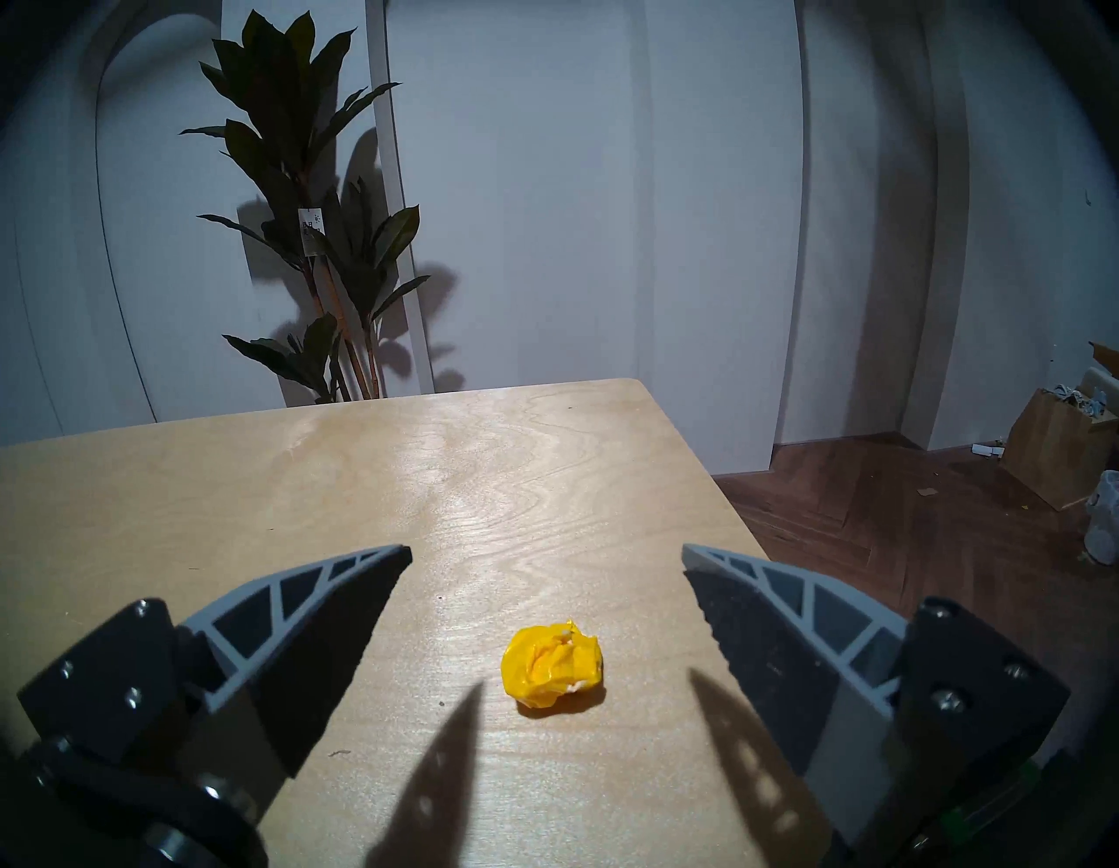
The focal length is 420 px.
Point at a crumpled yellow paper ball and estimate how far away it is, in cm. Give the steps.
Position in the image: (553, 666)
Opposite edges: (501, 674), (602, 656)
Apparent span = √((602 − 501)² + (674 − 656)²) = 103 px
Physical span ≈ 3.6 cm
Distance from the camera = focal length × physical span ÷ apparent span = 420 × 3.6 ÷ 103 = 14.7 cm
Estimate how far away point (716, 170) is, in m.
1.20
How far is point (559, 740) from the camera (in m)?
0.14
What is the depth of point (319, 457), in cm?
34.2
